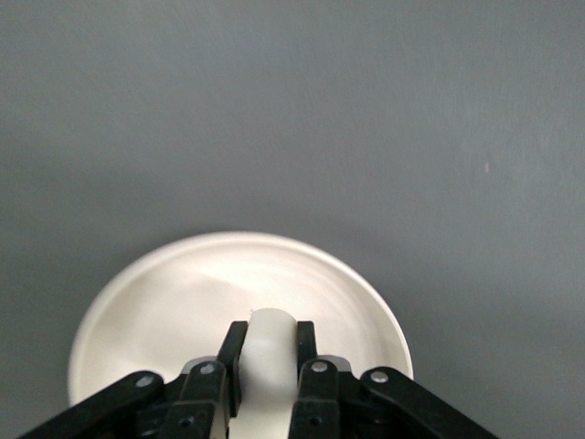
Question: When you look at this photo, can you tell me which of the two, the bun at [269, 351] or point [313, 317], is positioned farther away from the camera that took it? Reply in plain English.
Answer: Point [313, 317] is farther.

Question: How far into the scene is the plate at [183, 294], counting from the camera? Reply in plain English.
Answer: I'd say 214 mm.

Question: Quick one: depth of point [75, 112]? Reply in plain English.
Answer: I'd say 199 mm.

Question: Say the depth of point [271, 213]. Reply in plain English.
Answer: Maybe 213 mm.

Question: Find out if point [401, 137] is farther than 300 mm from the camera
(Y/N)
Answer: N.

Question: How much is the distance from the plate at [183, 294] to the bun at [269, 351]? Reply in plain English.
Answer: roughly 100 mm

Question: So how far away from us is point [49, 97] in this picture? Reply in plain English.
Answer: Looks like 197 mm.

